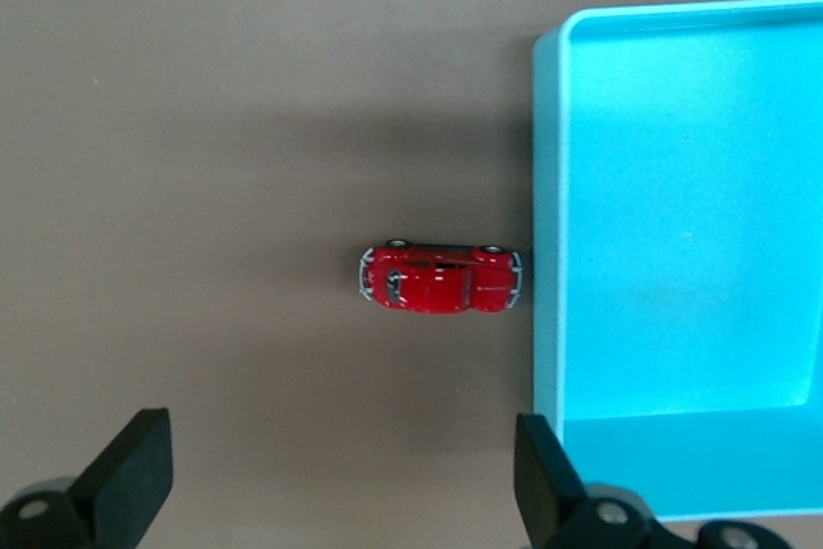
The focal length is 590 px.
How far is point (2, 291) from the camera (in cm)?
44.4
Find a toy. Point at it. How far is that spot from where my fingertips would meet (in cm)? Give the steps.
Where the fingertips would meet: at (348, 428), depth ≈ 16.4 cm
Toy: at (408, 276), depth ≈ 40.3 cm
Forward = object depth − fingertip depth = 40.3 − 16.4 = 23.9 cm
Right of the fingertips ≈ 2.5 cm
Down from the fingertips ≈ -1.7 cm
Distance = √(forward² + right² + down²) = √(23.9² + 2.5² + (-1.7)²) = 24.1 cm
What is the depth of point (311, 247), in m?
0.434
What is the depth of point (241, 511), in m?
0.496
